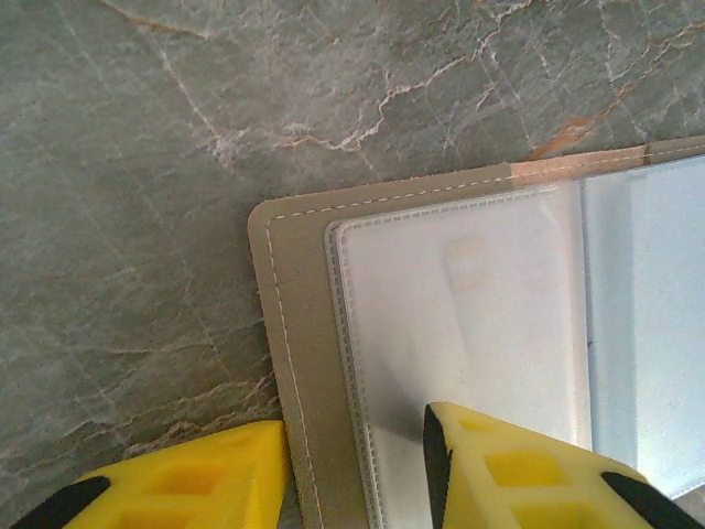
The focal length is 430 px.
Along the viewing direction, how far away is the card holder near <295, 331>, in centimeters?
9.1 cm
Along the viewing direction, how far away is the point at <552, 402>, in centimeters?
11.1 cm
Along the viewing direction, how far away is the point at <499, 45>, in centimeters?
9.8 cm
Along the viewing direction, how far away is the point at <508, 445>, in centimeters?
7.2 cm
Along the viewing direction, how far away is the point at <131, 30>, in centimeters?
7.5 cm
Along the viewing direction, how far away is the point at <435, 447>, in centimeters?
8.1 cm
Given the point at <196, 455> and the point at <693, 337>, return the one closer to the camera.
the point at <196, 455>
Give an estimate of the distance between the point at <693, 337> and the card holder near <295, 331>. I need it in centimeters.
11.5 cm
